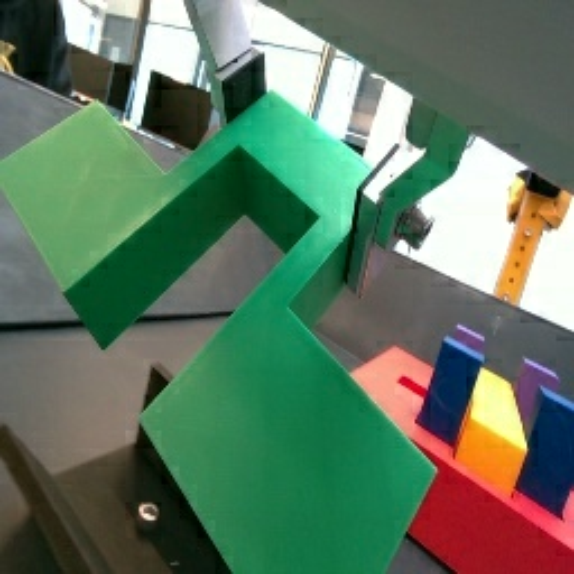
From the viewpoint of this photo, the surface at x=198, y=454 is 8 cm away.
From the viewpoint of this photo, the surface at x=415, y=169 is 10 cm away.
From the viewpoint of this photo, the surface at x=153, y=200 is 12 cm away.
